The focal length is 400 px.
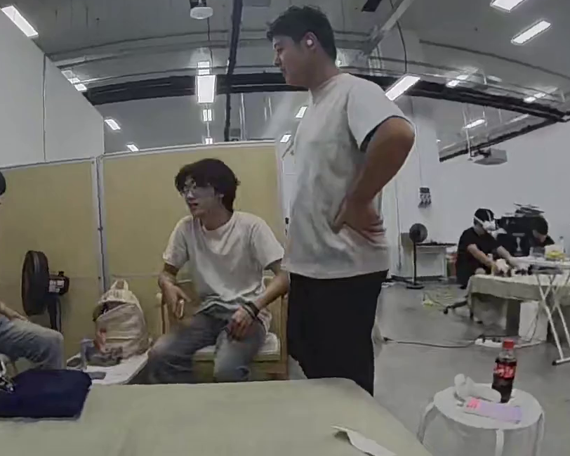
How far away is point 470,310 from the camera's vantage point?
426.6cm

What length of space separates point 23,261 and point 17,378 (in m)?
1.225

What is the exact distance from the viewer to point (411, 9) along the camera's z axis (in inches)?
244.19

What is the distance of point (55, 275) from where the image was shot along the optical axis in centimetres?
183.9

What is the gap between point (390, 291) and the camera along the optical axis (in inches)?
265.32

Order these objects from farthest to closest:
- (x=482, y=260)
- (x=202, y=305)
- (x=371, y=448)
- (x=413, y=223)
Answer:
(x=413, y=223) > (x=482, y=260) > (x=202, y=305) > (x=371, y=448)

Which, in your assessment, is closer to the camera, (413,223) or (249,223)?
(249,223)

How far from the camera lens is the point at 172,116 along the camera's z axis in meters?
6.762

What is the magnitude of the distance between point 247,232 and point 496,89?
7954 mm

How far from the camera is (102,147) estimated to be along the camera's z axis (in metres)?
5.894

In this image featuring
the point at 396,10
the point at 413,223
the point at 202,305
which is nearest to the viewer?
the point at 202,305

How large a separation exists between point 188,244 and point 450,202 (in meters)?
7.153

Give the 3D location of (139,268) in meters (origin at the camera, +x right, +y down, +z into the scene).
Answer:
(-0.773, 0.209, 2.026)

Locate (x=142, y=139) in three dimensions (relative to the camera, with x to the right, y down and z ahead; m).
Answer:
(-2.402, -1.614, 6.643)

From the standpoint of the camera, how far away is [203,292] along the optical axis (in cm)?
173.3

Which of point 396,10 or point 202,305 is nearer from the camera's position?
point 202,305

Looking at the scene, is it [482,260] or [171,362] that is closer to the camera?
[171,362]

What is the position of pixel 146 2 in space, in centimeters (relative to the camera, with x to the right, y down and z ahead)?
(-200.1, -383.0, 578.4)

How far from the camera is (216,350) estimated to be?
147.9 centimetres

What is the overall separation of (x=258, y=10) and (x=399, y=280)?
5516mm

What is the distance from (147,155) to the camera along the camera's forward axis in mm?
2056

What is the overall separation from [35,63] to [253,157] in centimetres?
296.5

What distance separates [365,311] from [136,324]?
1198mm
